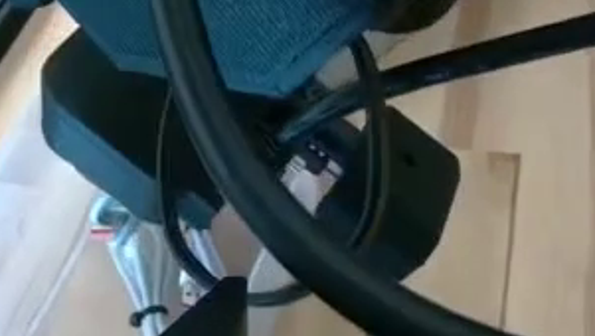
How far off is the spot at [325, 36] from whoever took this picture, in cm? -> 9.2
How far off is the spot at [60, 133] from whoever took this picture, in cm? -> 15.2
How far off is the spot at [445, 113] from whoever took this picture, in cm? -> 36.8
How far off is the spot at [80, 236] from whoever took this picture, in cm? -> 35.8
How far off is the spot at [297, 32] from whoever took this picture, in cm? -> 9.3
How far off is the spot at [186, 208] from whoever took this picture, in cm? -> 15.2
